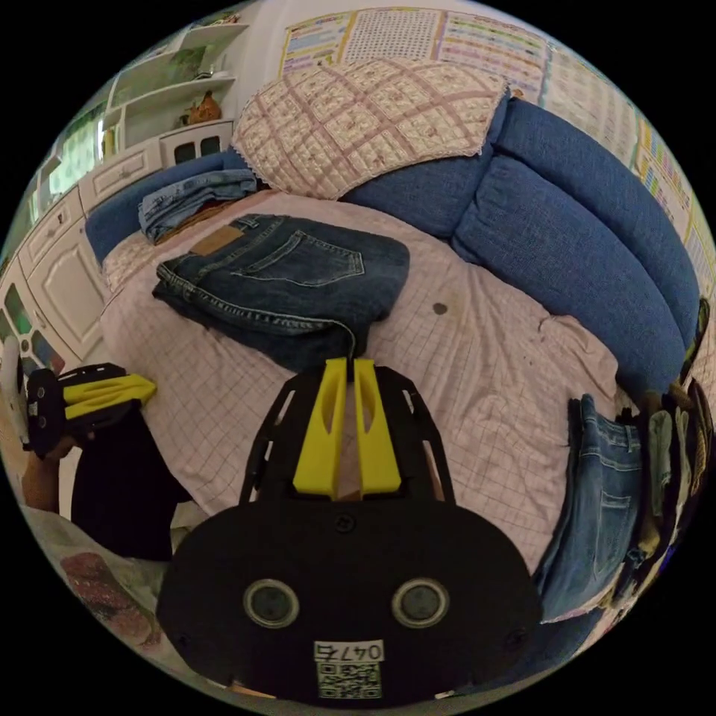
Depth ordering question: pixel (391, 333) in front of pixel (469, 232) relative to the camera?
Yes
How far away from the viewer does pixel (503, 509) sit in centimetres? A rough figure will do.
It's roughly 23 centimeters from the lens.
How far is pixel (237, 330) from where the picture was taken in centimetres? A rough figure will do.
Roughly 30 centimeters.
